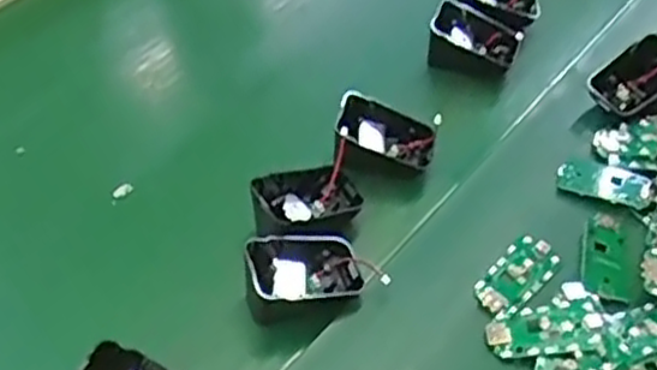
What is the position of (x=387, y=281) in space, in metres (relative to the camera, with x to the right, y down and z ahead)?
(0.035, 0.058, 0.500)

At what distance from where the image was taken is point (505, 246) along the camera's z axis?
1.729 feet

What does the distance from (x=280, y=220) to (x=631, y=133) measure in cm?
25.7

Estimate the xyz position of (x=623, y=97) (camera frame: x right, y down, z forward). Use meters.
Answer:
(0.218, -0.064, 0.615)

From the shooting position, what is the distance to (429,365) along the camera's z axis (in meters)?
0.47

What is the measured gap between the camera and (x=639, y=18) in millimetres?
698

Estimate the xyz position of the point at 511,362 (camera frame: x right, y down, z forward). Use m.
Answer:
(0.105, 0.102, 0.475)

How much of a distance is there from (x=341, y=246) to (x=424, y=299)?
60 mm

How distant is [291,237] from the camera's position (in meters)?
0.51

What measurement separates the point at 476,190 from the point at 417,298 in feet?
0.32

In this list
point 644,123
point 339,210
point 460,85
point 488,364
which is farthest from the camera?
point 460,85

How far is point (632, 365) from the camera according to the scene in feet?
1.51

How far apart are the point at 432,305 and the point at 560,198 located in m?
0.13

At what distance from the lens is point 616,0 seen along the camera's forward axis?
2.500 feet

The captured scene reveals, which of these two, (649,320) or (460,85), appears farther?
(460,85)

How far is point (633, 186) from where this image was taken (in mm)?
558

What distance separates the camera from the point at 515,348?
0.48m

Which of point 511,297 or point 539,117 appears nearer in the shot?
point 511,297

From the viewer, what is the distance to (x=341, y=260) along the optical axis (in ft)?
1.68

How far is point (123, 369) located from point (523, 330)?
226mm

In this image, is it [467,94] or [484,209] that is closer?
[484,209]

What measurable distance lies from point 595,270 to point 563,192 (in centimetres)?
6.8

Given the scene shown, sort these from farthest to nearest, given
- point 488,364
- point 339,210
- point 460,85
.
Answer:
point 460,85 → point 339,210 → point 488,364
